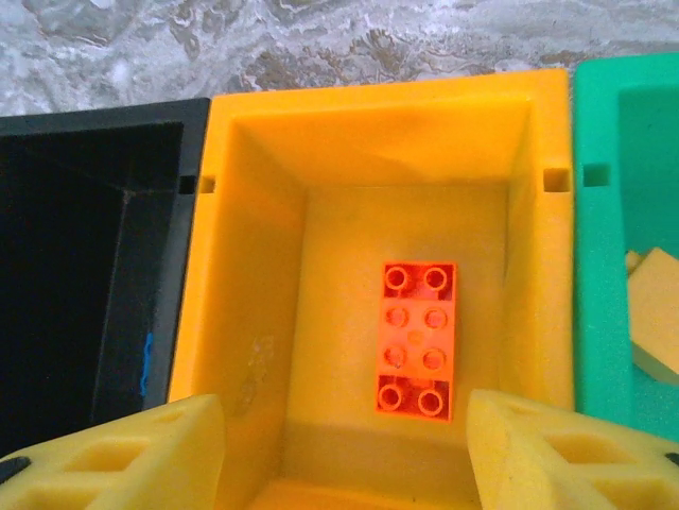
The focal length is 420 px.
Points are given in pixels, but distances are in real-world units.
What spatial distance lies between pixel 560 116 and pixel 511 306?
0.07m

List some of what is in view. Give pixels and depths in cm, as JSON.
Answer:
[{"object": "yellow brick", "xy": [658, 308], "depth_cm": 13.9}]

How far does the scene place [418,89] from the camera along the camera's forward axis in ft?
0.43

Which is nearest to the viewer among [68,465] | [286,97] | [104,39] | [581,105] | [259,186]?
[68,465]

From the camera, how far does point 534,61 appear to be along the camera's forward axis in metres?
0.20

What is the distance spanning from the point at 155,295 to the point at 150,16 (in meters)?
0.19

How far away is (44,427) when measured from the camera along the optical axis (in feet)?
0.69

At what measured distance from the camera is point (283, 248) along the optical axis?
0.19 metres

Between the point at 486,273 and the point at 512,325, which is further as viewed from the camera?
the point at 486,273

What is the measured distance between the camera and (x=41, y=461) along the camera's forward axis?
6.3 cm

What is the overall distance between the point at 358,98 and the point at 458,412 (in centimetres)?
13.6

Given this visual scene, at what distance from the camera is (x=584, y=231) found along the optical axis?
4.32 inches

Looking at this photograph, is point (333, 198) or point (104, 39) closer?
point (333, 198)

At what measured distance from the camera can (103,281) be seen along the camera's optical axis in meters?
0.24

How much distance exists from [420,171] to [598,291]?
0.304 feet

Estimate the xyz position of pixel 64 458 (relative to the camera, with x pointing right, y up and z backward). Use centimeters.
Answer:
(-4.4, -3.2, -6.5)

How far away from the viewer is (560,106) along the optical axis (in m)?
0.12

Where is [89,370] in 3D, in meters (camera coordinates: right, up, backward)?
(-0.143, -0.065, -0.234)
